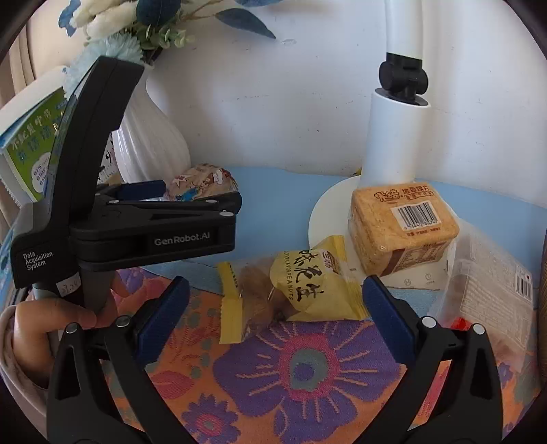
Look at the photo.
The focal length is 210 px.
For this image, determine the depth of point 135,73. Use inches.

Approximately 3.0 in.

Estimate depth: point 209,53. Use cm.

Approximately 17.0 cm.

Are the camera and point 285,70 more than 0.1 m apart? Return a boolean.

True

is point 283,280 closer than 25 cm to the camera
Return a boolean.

True

